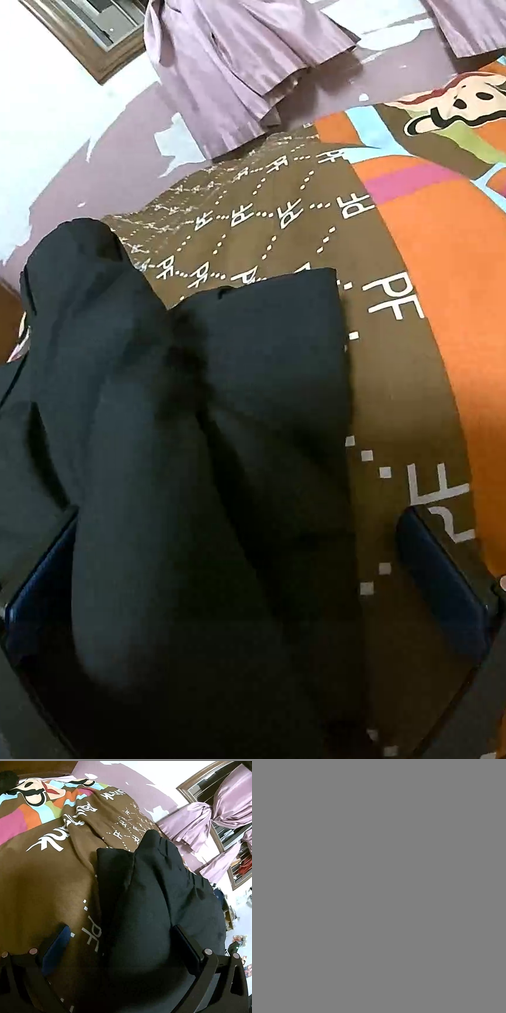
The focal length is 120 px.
The nearer to the camera, of the spot at (193, 953) and the spot at (177, 806), is the spot at (193, 953).
The vector from the spot at (193, 953) to the spot at (177, 806) has a length of one hundred sixteen centimetres.
The spot at (221, 885) and the spot at (181, 817) sit about one hundred nineteen centimetres from each other.
Seen from the camera, the spot at (60, 950) lies at a depth of eight centimetres.
The depth of the spot at (89, 811) is thirty-four centimetres.
Between the spot at (221, 885) and the spot at (181, 817), the one that comes first in depth is the spot at (181, 817).
As the crow flies, the spot at (89, 811) to the spot at (60, 950) is forty-two centimetres.
